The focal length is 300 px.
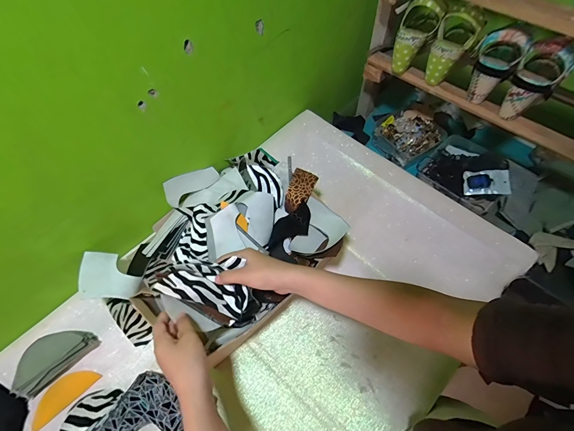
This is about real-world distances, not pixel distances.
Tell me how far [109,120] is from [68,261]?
0.895 feet

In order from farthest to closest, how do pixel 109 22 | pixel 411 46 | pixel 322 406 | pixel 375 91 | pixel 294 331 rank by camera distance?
pixel 375 91 > pixel 411 46 > pixel 294 331 > pixel 322 406 > pixel 109 22

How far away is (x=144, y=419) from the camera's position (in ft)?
1.52

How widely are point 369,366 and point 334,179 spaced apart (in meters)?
0.39

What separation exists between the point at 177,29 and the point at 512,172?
0.80 metres

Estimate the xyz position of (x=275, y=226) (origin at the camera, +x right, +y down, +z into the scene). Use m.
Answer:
(-0.021, 0.021, 0.552)

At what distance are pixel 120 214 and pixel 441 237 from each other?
0.64 meters

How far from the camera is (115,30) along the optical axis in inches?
15.02

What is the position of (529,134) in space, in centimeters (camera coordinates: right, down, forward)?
(48.3, -16.1, 59.8)

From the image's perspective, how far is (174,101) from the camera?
19.69 inches

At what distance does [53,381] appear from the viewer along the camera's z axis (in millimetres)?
506

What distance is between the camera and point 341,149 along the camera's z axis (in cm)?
72.1

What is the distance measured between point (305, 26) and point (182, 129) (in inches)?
13.75

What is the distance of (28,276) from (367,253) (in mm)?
615

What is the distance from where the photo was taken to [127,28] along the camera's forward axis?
390 mm

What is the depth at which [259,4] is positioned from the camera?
0.52 metres

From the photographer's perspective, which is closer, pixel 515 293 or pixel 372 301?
pixel 372 301

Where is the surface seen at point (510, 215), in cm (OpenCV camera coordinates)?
(54.1, -0.1, 72.3)

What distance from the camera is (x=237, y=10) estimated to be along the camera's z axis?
0.50 m

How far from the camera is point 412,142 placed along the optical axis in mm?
835

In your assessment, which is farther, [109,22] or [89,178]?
[89,178]

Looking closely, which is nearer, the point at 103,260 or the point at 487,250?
the point at 103,260

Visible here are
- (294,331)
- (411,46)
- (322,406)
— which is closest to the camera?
(322,406)
